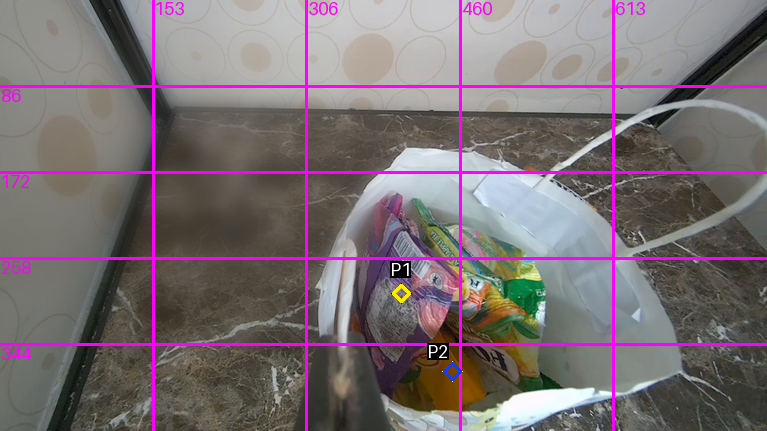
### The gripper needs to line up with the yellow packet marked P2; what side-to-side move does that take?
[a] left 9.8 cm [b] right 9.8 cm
[b] right 9.8 cm

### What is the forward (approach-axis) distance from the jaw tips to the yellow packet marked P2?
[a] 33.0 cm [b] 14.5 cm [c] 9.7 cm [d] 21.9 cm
[c] 9.7 cm

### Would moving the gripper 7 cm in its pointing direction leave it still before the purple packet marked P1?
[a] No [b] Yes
[b] Yes

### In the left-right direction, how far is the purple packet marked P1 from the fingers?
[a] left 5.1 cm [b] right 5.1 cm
[b] right 5.1 cm

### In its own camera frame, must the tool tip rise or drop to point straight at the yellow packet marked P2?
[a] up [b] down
[b] down

